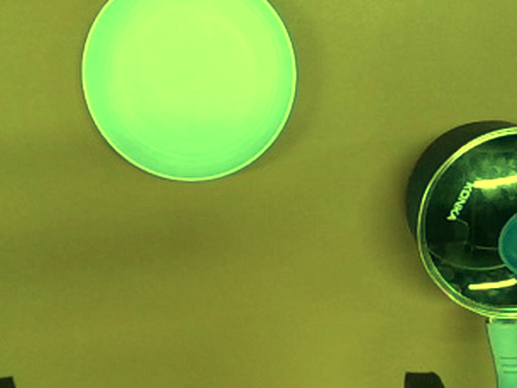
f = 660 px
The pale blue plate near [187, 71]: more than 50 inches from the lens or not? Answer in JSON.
{"answer": false}
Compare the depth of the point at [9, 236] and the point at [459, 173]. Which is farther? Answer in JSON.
{"answer": "point at [9, 236]"}
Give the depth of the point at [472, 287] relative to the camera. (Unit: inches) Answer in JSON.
{"answer_in": 22.7}
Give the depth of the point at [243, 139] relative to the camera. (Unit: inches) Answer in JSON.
{"answer_in": 24.7}
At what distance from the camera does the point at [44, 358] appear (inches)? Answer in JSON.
{"answer_in": 27.3}
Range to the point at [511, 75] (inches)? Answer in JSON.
{"answer_in": 24.2}
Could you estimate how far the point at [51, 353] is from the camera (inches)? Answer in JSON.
{"answer_in": 27.2}
